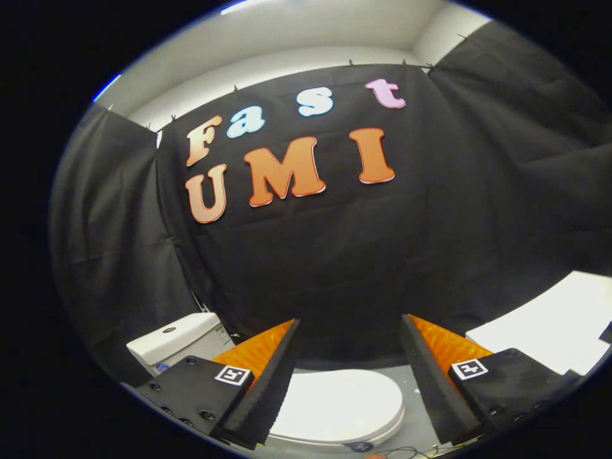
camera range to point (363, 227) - 95.8 centimetres
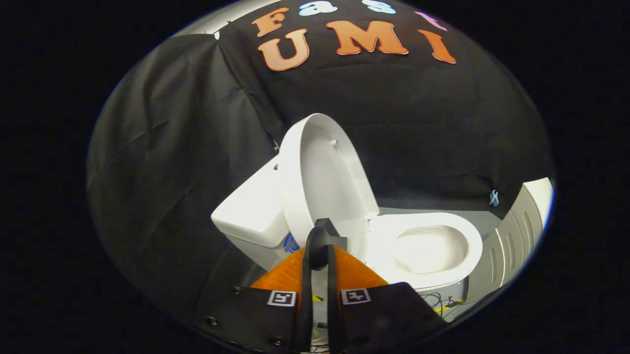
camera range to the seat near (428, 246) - 46.7 centimetres
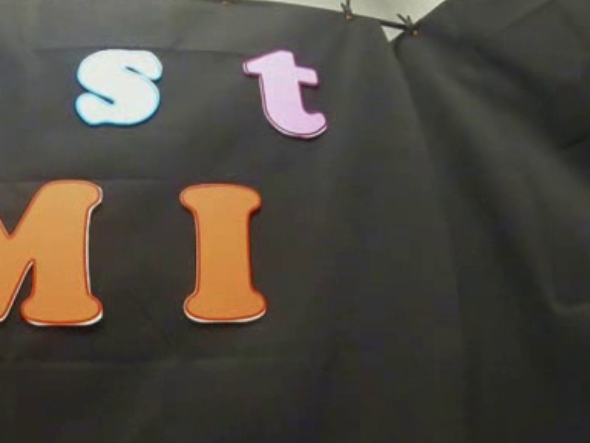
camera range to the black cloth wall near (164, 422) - 90.0 centimetres
